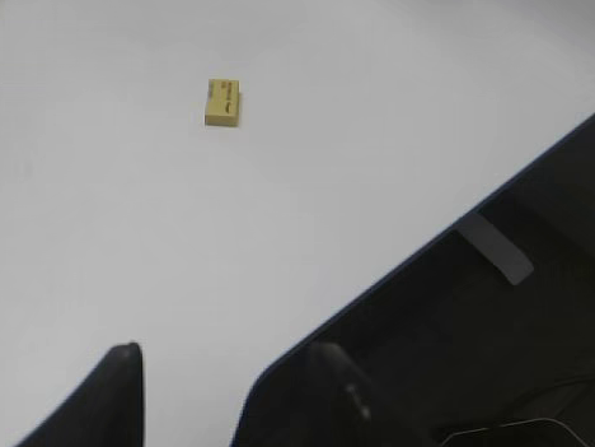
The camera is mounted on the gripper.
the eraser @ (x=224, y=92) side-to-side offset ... Right: 0.6 cm.
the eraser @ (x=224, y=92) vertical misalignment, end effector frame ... Up: 0.4 cm.
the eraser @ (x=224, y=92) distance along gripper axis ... 32.4 cm.
